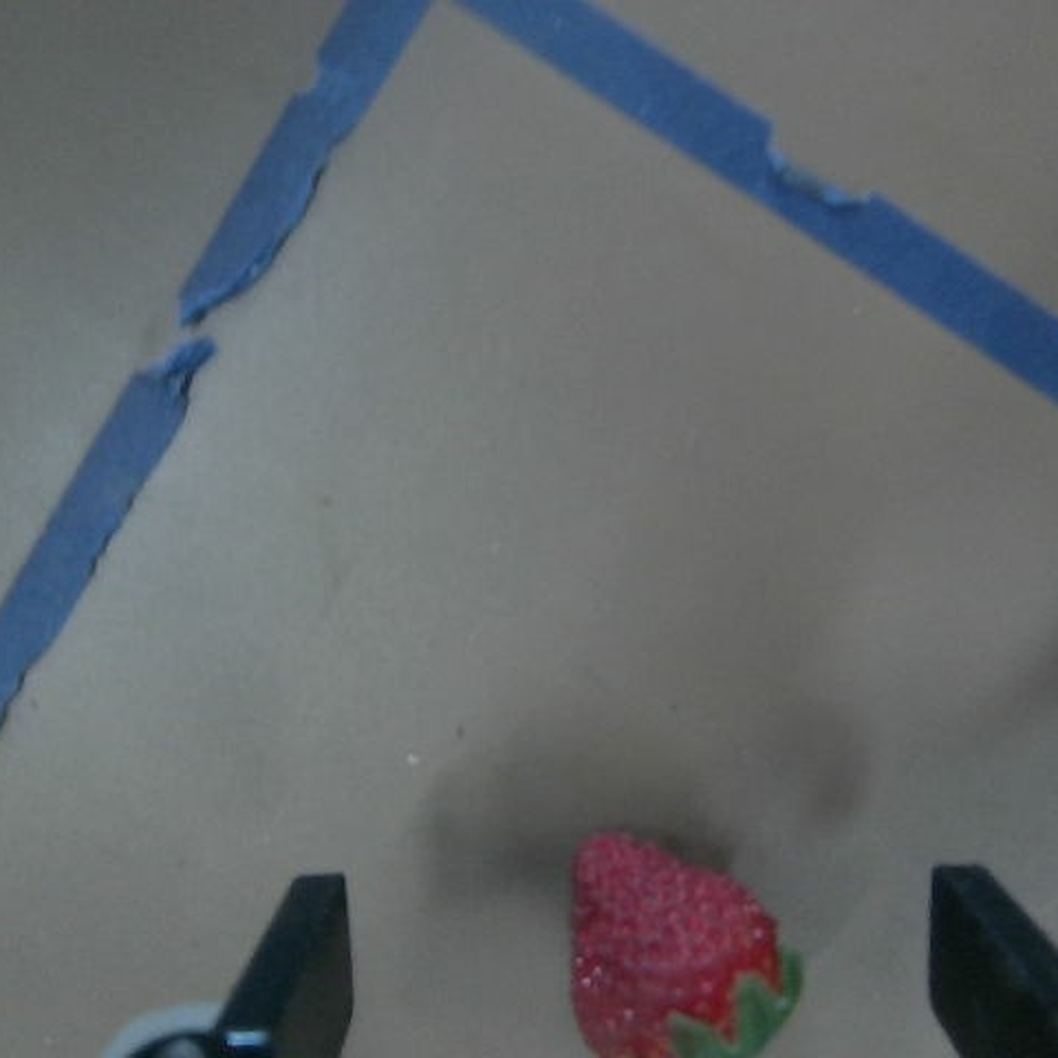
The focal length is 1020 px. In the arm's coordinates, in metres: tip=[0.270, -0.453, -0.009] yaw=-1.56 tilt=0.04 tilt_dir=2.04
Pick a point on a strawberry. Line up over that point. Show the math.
Strawberry: at (682, 970)
Going straight down, the gripper lands at: (634, 900)
Gap right in the image ≈ 0.006 m
Gap up in the image ≈ 0.001 m
Image right, in the arm's axes = (cos(yaw), sin(yaw)) = (cos(-1.56), sin(-1.56)) = (0.011, -1.000)
Image up, in the arm's axes = (-sin(yaw), cos(yaw)) = (1.000, 0.011)
Move = gap right × image right + gap up × image up = 0.006 × (0.011, -1.000) + 0.001 × (1.000, 0.011) = (0.001, -0.006) m
Goal = tip + move = (0.270, -0.453) + (0.001, -0.006) = (0.271, -0.459) m
Length of the move = √(0.001² + (-0.006)²) = 0.006 m
Lined up to begin with (within 0.02 m)? 0.006 < 0.02, so yes
